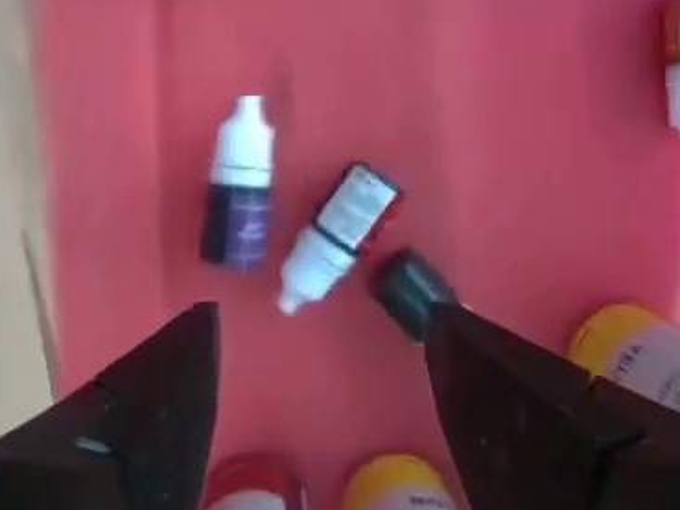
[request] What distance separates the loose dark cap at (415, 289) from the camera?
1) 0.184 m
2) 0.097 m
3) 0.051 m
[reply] 1
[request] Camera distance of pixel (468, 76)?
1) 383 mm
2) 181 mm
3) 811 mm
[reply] 2
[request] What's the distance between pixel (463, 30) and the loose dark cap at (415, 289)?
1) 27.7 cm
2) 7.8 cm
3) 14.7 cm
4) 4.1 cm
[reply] 2
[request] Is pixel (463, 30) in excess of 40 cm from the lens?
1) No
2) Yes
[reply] 1
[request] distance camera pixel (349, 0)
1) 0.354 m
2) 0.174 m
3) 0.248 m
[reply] 2
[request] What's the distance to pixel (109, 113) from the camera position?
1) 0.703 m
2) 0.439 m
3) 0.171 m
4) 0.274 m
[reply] 3
